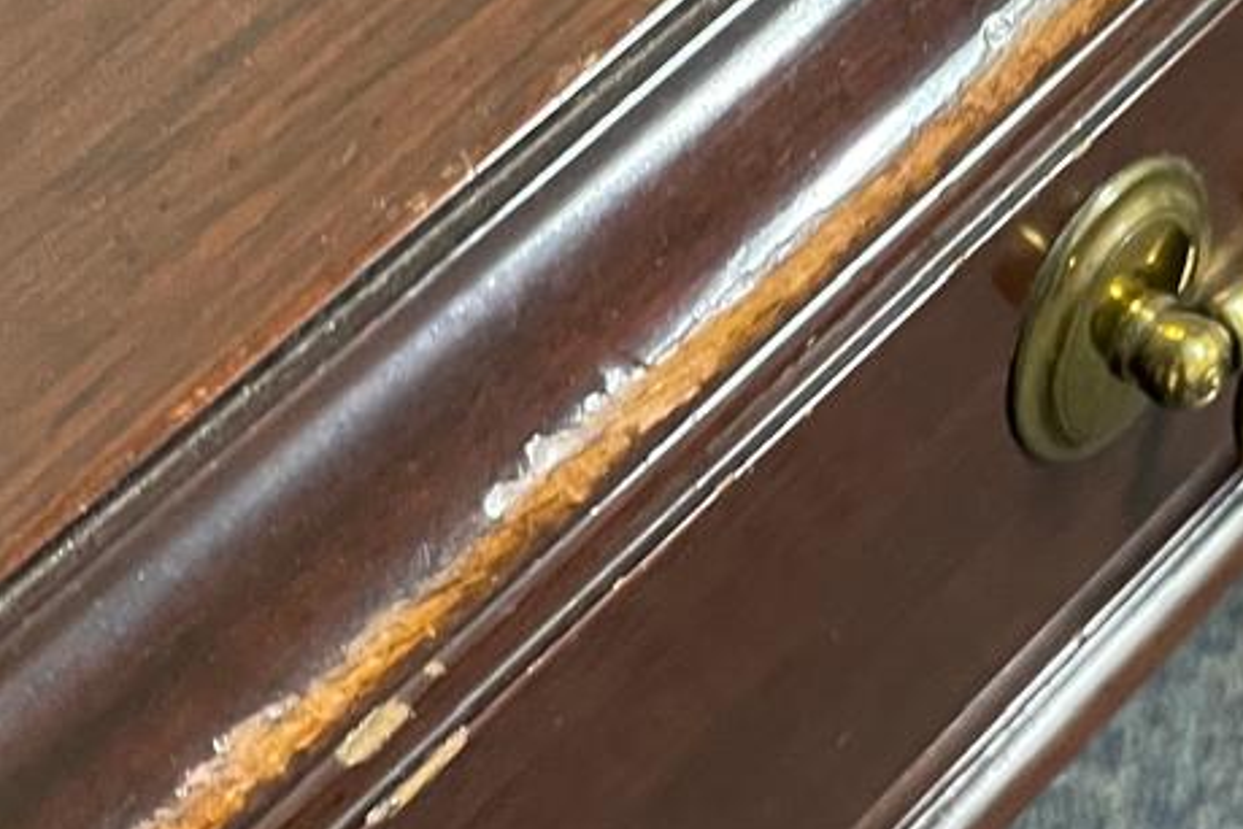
**How long would the oval brass backplate at (1093, 301) be if I held it up to a ruler? Report lengths in m.**
0.033 m

